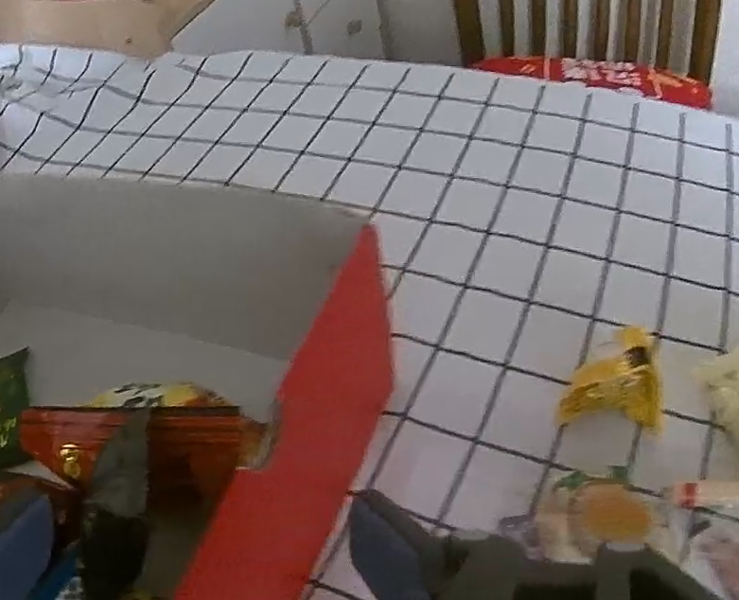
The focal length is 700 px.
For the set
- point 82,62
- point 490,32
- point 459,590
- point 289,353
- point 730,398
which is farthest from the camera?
point 490,32

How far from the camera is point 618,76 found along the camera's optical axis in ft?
2.791

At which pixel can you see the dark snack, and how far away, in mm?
(118, 510), 223 mm

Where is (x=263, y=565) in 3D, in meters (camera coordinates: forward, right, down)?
(0.237, -0.035, 0.095)

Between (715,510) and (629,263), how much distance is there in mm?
159

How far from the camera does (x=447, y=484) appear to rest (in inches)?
12.58

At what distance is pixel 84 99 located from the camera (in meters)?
0.595

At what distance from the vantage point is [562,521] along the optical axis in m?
0.272

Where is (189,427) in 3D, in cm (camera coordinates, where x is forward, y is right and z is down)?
(25.3, -6.6, 4.7)

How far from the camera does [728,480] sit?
0.989ft

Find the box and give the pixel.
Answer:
(312, 432)

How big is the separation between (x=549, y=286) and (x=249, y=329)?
17.1cm

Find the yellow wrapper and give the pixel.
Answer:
[615, 386]

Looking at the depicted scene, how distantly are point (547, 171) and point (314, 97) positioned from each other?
0.680 feet

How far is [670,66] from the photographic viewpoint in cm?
98.3

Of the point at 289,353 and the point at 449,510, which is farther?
the point at 289,353

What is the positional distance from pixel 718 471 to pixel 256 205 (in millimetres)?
253

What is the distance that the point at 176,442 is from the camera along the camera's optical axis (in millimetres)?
252

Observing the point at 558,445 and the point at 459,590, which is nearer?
the point at 459,590

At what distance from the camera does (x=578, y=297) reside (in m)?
0.387
